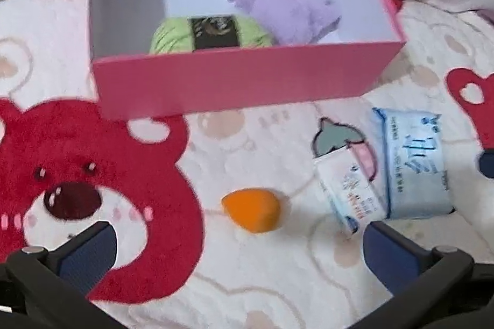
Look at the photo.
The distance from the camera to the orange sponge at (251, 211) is 344 mm.
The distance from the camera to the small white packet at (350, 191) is 375 mm.
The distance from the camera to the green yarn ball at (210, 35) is 355 mm.
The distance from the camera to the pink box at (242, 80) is 359 mm.
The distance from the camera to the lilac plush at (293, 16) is 432 mm.
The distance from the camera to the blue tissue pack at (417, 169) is 396 mm.
